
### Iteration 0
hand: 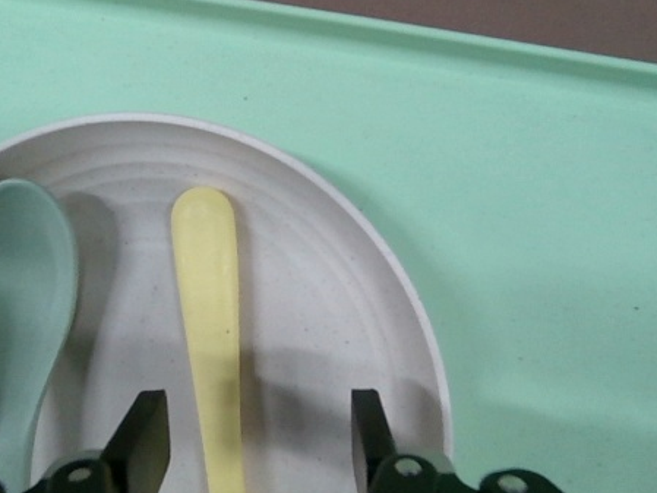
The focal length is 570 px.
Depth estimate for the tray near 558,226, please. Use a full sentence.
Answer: The depth at the tray near 558,226 is 19.4 centimetres.
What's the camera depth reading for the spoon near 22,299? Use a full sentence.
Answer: The distance between the lens and the spoon near 22,299 is 18.6 centimetres.

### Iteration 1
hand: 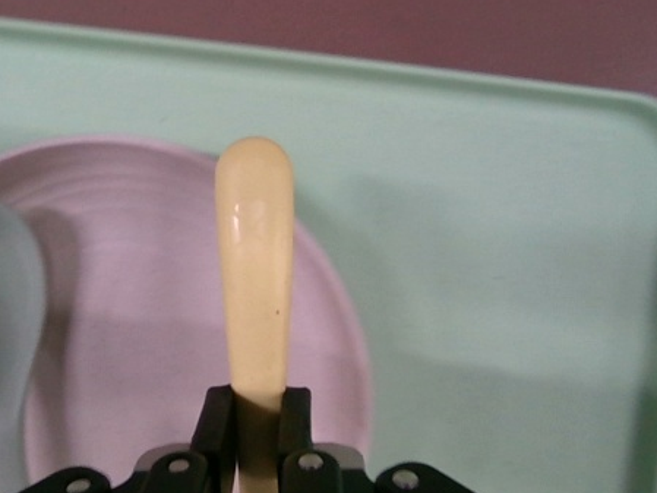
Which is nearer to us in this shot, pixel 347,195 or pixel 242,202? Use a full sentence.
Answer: For pixel 347,195 versus pixel 242,202, closer to the camera is pixel 242,202.
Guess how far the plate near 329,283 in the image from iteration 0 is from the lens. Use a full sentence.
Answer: The camera sees the plate near 329,283 in the image from iteration 0 at a depth of 19.5 centimetres.

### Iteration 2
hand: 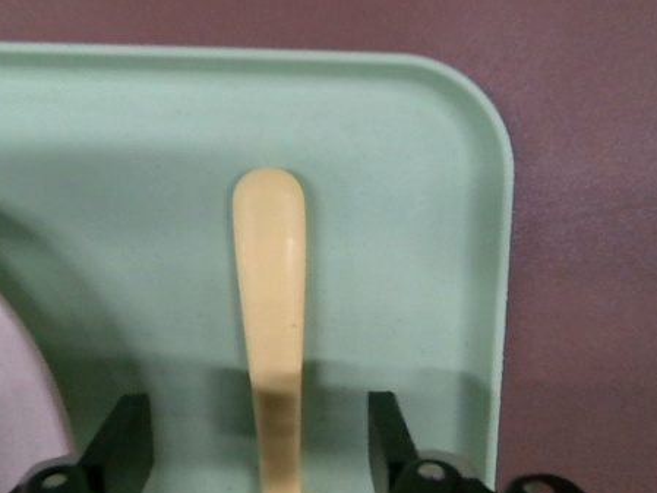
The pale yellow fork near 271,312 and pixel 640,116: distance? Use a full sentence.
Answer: Going straight from the pale yellow fork near 271,312 to pixel 640,116 covers 12.7 centimetres.
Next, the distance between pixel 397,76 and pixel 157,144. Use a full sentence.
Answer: In the real scene, pixel 397,76 and pixel 157,144 are separated by 7.6 centimetres, point to point.
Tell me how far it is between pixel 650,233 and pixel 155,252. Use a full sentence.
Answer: As the crow flies, pixel 650,233 to pixel 155,252 is 15.3 centimetres.
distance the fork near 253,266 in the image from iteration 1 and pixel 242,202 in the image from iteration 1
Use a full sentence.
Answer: The Euclidean distance from the fork near 253,266 in the image from iteration 1 to pixel 242,202 in the image from iteration 1 measures 1.6 centimetres.
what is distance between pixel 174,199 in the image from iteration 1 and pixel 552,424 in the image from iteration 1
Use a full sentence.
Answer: The Euclidean distance from pixel 174,199 in the image from iteration 1 to pixel 552,424 in the image from iteration 1 measures 17.6 centimetres.
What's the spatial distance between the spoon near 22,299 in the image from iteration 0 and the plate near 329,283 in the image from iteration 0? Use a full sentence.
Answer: The spoon near 22,299 in the image from iteration 0 and the plate near 329,283 in the image from iteration 0 are 10.4 centimetres apart.
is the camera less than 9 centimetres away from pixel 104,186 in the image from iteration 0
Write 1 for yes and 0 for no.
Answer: 0
